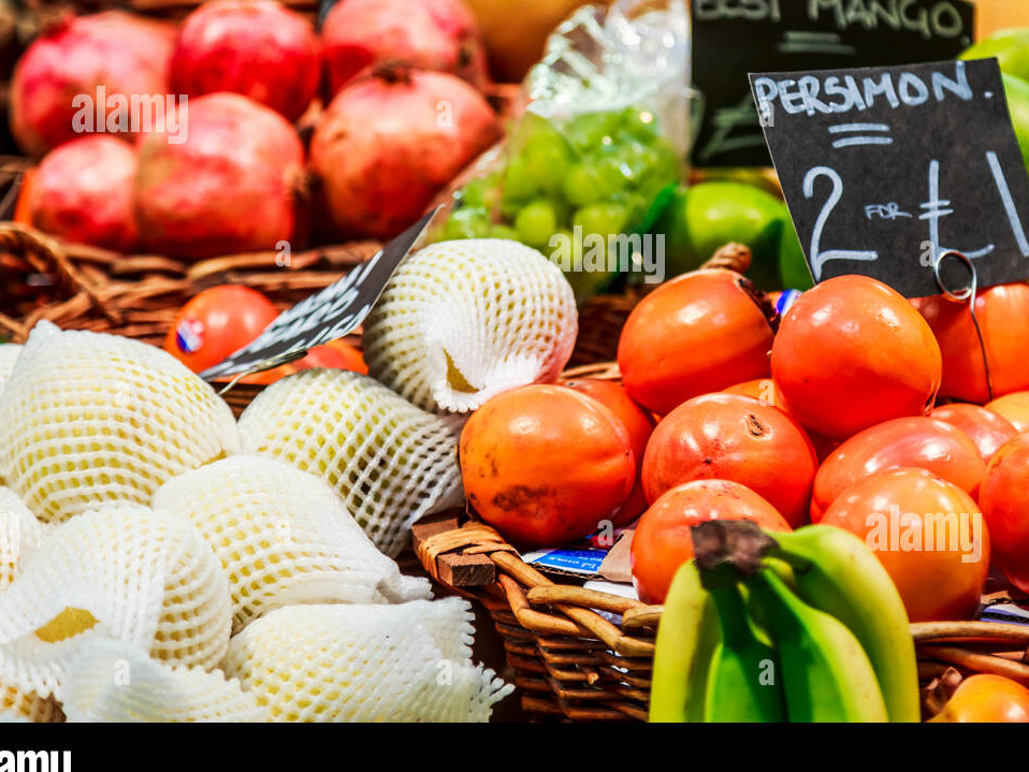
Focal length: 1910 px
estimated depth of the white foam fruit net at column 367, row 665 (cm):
80.6
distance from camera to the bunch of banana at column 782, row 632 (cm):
72.9
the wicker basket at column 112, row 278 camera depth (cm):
120.6
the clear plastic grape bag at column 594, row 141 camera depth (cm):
113.7
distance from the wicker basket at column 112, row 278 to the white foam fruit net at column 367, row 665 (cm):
48.3
